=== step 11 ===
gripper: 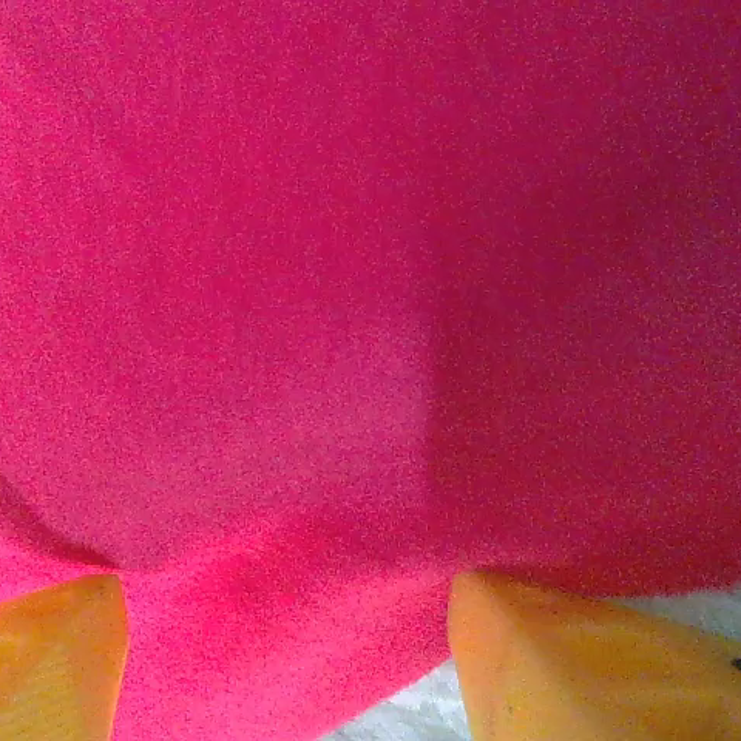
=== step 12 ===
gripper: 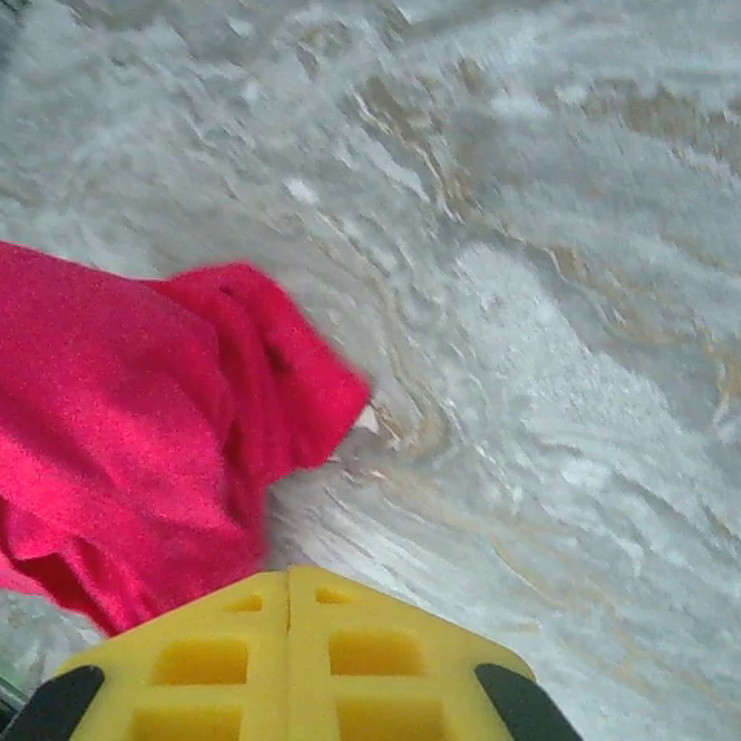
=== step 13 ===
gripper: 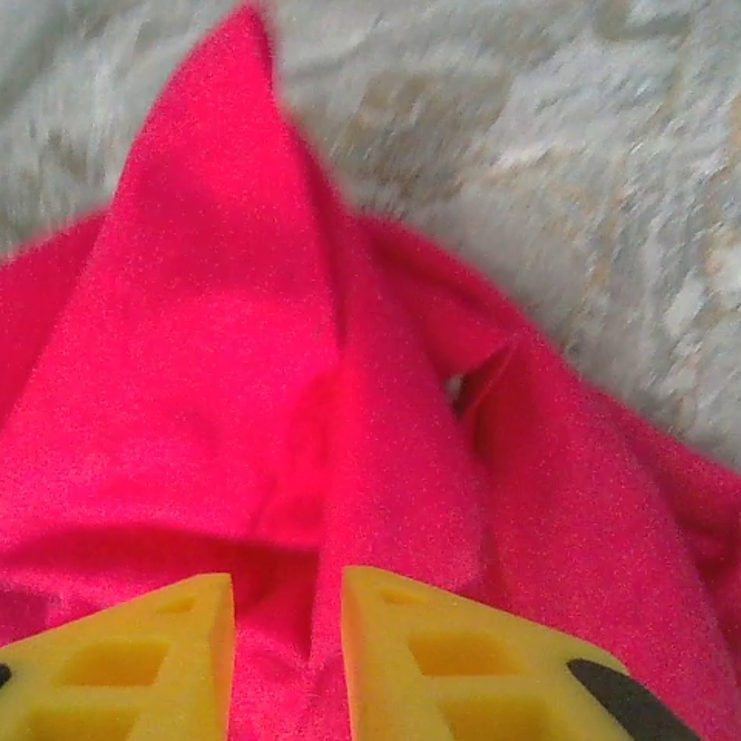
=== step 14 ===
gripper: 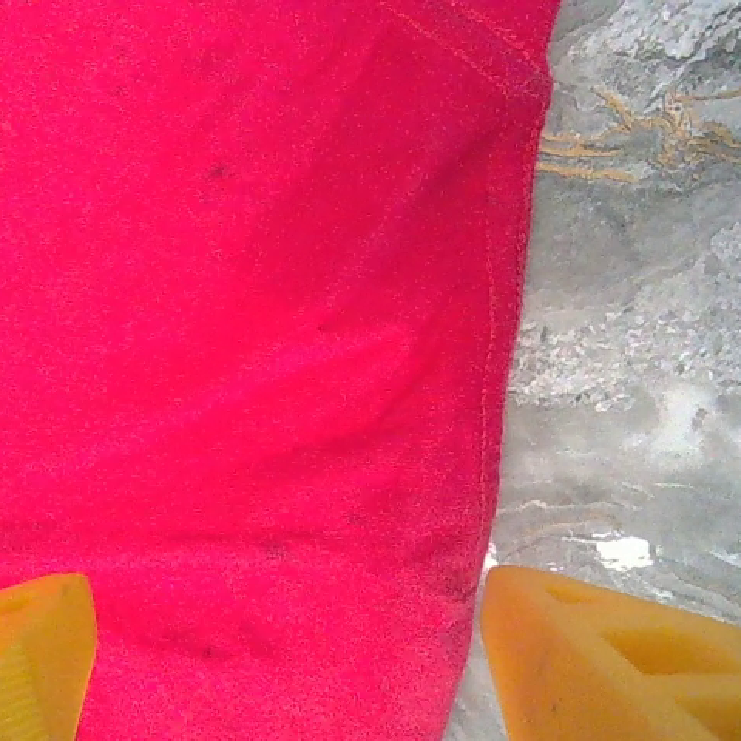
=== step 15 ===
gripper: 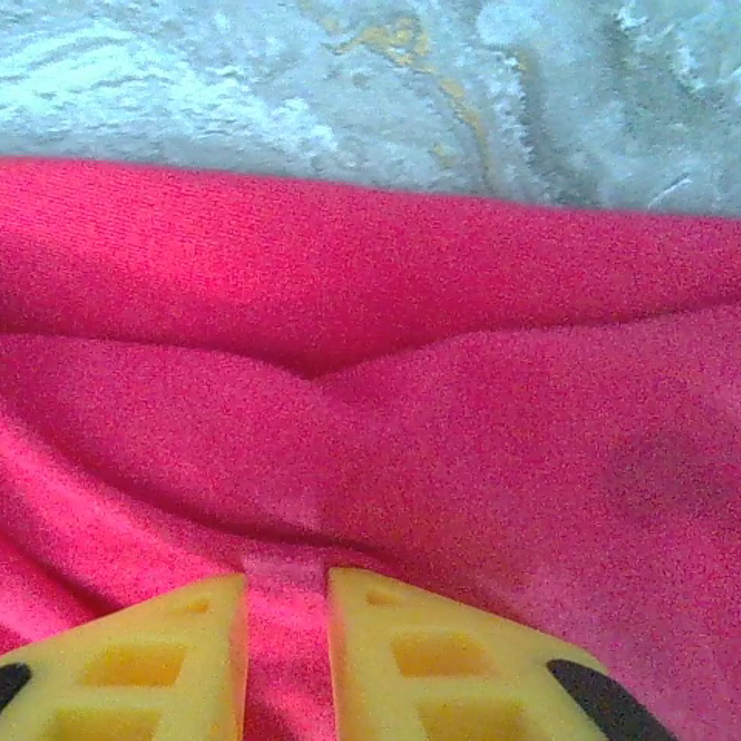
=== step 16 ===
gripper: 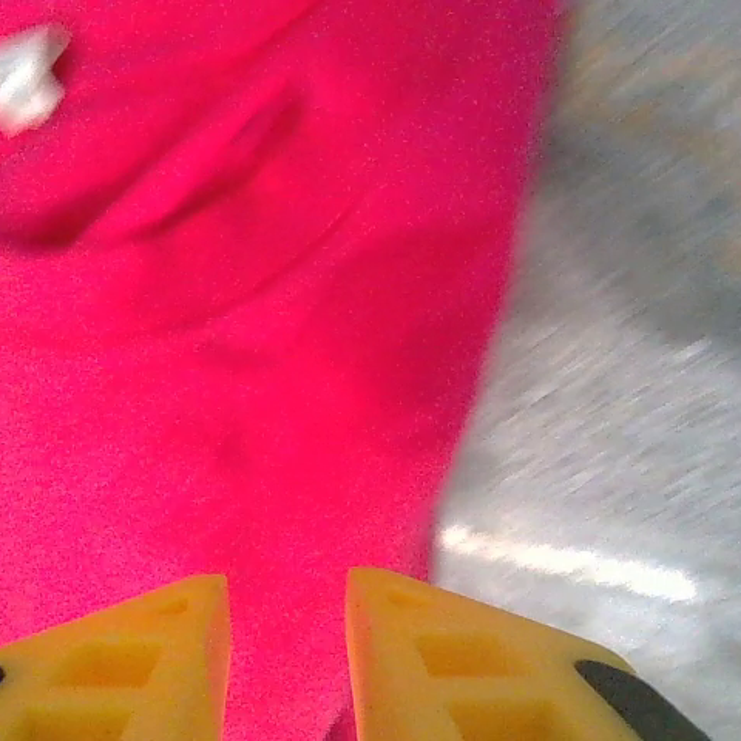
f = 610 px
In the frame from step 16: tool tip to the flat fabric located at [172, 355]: 3.0 inches.
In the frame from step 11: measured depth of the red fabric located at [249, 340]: 3.3 inches.
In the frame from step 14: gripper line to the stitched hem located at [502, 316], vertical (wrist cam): 0.9 inches up.
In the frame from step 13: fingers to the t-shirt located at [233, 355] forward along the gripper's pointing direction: 2.7 inches.
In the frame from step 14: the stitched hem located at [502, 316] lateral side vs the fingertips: Right.
